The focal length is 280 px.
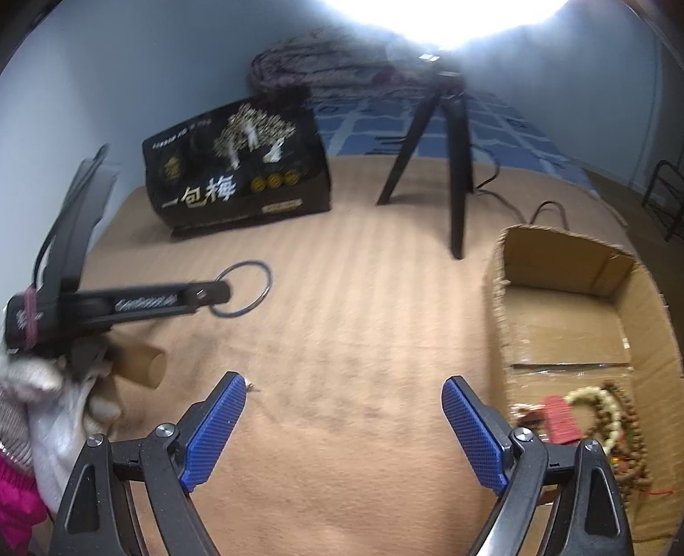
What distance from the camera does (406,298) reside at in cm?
21.8

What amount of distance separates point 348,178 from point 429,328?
0.780 feet

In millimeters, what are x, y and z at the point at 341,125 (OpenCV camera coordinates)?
(-3, -367, 586)

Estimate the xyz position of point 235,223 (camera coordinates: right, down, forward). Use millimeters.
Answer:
(-128, -67, 310)

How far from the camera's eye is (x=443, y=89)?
192mm

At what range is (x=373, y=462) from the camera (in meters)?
0.14

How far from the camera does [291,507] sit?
123 millimetres

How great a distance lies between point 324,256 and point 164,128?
65.5 cm

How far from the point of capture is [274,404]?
0.571 ft

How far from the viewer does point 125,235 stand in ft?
1.17

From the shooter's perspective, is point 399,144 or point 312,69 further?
point 312,69

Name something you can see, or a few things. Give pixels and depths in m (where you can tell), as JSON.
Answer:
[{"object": "black tripod", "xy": [454, 176], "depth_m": 0.227}, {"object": "bangle", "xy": [270, 281]}, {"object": "cardboard box", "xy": [562, 256], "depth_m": 0.174}]

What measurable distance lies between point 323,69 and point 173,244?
866 mm

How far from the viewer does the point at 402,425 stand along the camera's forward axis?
6.04 inches

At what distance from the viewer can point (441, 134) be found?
1.613 ft

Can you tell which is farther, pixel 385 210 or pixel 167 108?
pixel 167 108

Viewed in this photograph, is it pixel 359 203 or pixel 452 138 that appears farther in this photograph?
pixel 359 203

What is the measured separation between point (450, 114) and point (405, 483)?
28.6 cm
